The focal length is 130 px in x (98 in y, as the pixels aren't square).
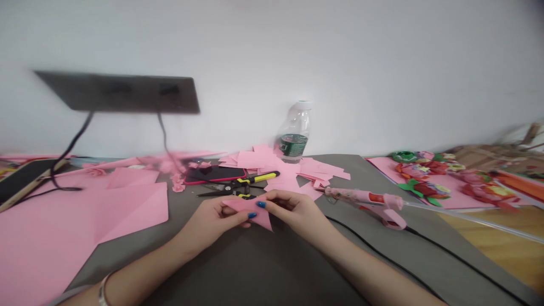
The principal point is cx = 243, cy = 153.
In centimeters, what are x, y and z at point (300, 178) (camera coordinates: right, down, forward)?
(14.4, 8.3, 33.4)

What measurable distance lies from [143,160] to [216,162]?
18.8cm

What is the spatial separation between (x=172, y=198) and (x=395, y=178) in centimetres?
57.4

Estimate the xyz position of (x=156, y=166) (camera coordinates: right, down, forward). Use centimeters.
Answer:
(-22.4, 4.4, 34.1)

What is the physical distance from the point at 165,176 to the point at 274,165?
0.277m

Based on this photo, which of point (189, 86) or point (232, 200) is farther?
point (189, 86)

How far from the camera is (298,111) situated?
27.3cm

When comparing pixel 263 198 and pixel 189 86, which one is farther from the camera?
pixel 189 86

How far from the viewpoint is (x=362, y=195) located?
225 mm

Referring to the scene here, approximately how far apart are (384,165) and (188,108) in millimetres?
592

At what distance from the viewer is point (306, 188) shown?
30.7cm

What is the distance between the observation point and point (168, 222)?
23.8 cm

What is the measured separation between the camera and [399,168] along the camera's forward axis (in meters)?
0.376

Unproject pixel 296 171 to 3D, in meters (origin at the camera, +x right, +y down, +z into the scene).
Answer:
(0.137, 0.060, 0.343)

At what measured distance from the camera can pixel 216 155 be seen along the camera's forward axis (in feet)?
1.327

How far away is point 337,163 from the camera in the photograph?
398 mm

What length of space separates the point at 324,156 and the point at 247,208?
349 mm

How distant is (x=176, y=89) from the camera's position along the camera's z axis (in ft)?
0.798

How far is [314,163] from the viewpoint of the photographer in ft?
1.279

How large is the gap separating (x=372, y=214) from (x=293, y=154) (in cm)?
20.9
